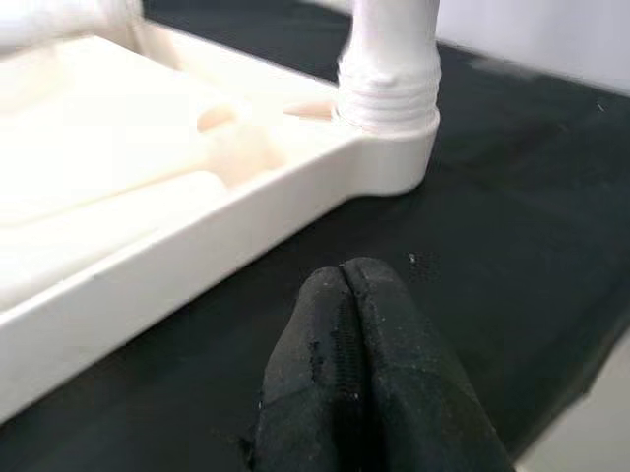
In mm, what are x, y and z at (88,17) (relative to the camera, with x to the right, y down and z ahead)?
(-187, -177, 323)

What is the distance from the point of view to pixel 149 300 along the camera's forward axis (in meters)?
0.158

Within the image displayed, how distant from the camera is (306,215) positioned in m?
0.208

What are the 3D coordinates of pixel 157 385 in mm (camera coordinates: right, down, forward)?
(-61, 57, 151)

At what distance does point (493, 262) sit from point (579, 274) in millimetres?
40

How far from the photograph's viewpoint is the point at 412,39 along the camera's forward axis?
188 mm

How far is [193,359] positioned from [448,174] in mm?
188

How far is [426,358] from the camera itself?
6.2 centimetres

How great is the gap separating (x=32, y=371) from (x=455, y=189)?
0.741 feet

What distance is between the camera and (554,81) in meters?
0.372

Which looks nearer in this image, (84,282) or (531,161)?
(84,282)

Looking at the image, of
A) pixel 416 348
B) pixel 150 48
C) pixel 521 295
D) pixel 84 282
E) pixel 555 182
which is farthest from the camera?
pixel 150 48

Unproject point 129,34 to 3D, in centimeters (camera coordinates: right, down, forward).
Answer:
(-16.7, -17.7, 35.1)

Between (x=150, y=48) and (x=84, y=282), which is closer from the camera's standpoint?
(x=84, y=282)

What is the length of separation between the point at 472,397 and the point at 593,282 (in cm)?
17.0

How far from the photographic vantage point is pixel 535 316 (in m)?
0.177

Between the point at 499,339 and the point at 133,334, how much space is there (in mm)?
152

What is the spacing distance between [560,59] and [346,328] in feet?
1.329

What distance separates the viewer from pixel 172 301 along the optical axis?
0.168 metres

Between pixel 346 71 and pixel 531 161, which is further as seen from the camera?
pixel 531 161

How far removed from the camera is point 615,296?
18.5cm

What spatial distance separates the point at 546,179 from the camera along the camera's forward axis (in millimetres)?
254

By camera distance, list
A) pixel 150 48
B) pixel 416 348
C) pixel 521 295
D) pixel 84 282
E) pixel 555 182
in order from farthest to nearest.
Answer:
pixel 150 48
pixel 555 182
pixel 521 295
pixel 84 282
pixel 416 348
